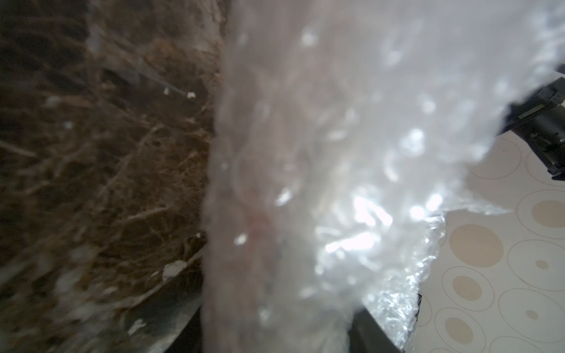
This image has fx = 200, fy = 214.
Question: Given 300 millimetres, is point column 421, row 329 nearer the camera than that?
[a] No
[b] Yes
Answer: a

Question: Distance of point column 221, row 54 from the lens?
[a] 12 millimetres
[b] 23 millimetres
[c] 88 millimetres
[d] 45 millimetres
Answer: c

Question: Can you tell how far point column 462, row 314 is from the camera?
[a] 1090 millimetres
[b] 770 millimetres
[c] 544 millimetres
Answer: c

Question: Depth estimate for point column 142, row 318, please.
[a] 80 millimetres
[b] 9 millimetres
[c] 18 millimetres
[d] 38 millimetres
Answer: a

Question: Find the distance between point column 186, row 305 and the camera.
[a] 92 millimetres
[b] 53 millimetres
Answer: a

